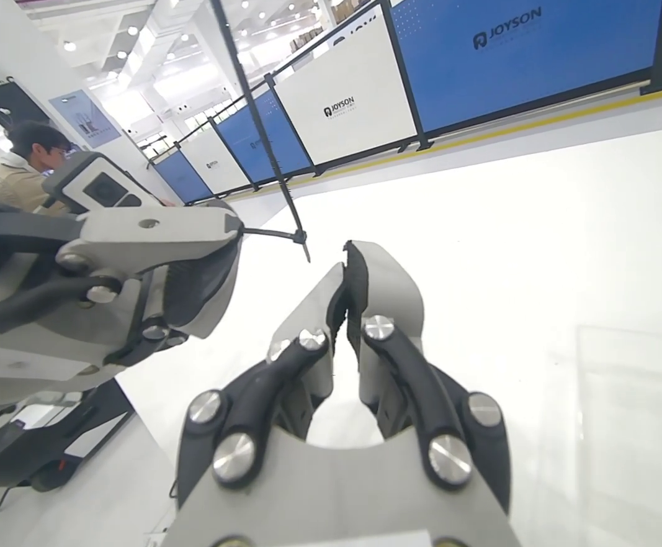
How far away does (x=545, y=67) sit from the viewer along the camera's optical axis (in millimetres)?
1616

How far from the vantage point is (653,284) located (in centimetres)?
19.5

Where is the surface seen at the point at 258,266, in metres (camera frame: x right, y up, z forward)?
(-0.135, 0.016, 0.565)

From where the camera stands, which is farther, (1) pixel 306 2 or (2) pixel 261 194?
(1) pixel 306 2

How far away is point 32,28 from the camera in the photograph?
11.735 ft

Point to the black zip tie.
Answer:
(247, 95)

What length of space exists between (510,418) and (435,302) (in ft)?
0.417

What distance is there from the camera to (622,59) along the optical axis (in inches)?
55.51

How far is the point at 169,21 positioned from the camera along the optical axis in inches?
215.06

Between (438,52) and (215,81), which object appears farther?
(215,81)

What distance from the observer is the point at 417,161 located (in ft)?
6.982

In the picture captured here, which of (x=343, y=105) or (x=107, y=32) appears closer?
(x=343, y=105)

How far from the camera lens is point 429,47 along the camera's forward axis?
1854 millimetres

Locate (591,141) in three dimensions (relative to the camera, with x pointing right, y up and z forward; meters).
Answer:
(1.352, 0.683, 1.314)

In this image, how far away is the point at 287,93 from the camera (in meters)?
2.617

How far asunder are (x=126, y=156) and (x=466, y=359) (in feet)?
17.696

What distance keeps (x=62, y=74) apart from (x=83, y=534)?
5080 millimetres

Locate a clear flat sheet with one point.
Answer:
[651,374]
